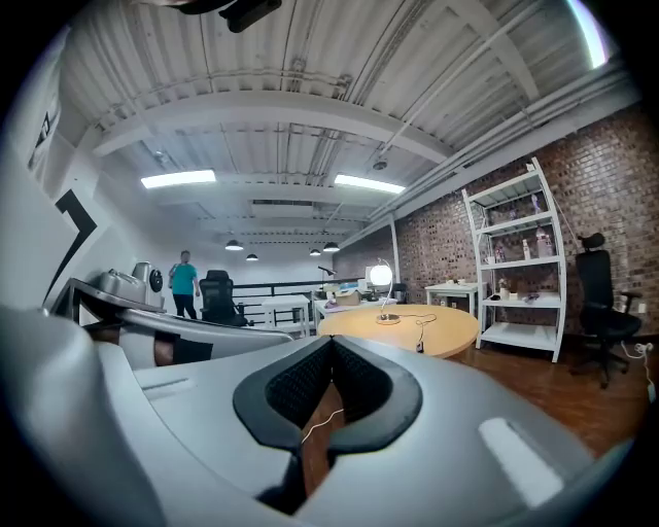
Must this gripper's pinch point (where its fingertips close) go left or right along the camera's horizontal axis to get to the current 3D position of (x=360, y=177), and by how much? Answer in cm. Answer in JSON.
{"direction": "right", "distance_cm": 41.6}

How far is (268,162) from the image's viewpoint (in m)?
2.23

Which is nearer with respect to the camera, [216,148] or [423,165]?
[216,148]

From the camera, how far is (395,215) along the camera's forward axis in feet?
12.26

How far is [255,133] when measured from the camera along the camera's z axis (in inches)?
63.59

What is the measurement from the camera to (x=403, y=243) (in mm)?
3544

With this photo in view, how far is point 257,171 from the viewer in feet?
7.92

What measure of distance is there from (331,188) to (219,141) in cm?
225.6

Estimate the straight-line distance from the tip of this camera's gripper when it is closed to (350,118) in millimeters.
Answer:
1920

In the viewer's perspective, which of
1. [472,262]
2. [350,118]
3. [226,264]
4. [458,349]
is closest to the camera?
[458,349]

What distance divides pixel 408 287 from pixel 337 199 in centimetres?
259.8

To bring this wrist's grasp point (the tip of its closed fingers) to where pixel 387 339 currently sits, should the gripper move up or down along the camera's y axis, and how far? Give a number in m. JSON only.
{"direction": "down", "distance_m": 0.325}

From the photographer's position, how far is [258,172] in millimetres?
2435

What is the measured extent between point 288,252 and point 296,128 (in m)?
3.94

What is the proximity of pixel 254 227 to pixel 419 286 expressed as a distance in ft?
15.26

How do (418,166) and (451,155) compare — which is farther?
(418,166)

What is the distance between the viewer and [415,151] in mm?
1700

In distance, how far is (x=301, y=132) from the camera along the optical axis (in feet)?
5.68

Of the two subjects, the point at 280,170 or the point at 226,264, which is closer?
the point at 280,170

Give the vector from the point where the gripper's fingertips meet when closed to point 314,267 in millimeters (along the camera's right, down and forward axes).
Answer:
(-587, 258, 5272)

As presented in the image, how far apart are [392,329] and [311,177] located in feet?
9.62

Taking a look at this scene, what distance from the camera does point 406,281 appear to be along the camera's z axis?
345.1cm

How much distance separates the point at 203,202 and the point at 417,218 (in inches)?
198.73

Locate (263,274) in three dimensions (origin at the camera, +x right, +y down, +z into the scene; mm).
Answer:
(-2280, 537, 4894)

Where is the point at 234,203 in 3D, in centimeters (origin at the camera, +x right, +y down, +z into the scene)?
(-244.5, -138.3, 340.3)

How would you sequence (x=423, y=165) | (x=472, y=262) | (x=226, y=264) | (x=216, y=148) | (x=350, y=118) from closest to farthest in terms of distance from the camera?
(x=350, y=118)
(x=216, y=148)
(x=472, y=262)
(x=423, y=165)
(x=226, y=264)

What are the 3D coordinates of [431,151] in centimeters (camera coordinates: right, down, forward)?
(137.3, -145.8, 165.0)
